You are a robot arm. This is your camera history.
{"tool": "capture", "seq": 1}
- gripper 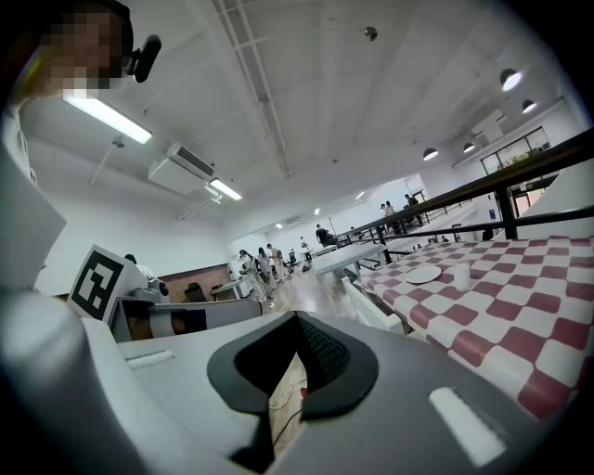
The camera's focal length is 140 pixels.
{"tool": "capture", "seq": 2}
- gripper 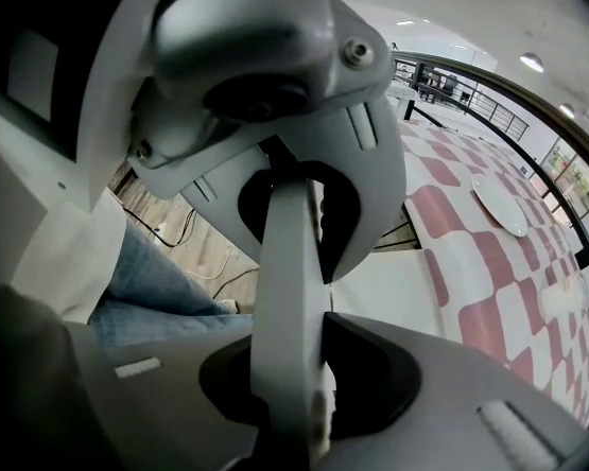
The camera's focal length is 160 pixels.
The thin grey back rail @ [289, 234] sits six centimetres from the camera.
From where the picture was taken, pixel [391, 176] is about six centimetres away.
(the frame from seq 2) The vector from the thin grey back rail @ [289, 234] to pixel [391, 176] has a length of five centimetres.
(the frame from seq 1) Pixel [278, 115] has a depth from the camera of two hundred five centimetres.
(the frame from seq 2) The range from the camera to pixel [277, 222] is six centimetres.
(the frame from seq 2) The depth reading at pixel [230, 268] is ninety-eight centimetres.
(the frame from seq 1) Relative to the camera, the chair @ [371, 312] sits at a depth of twenty-eight centimetres.
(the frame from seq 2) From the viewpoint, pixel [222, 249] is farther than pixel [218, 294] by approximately fifteen centimetres.
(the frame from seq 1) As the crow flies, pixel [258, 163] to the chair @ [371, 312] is three hundred seventy-two centimetres.
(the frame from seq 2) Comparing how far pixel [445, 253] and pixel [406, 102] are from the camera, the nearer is pixel [445, 253].
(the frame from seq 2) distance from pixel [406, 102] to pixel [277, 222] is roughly one hundred thirty-two centimetres
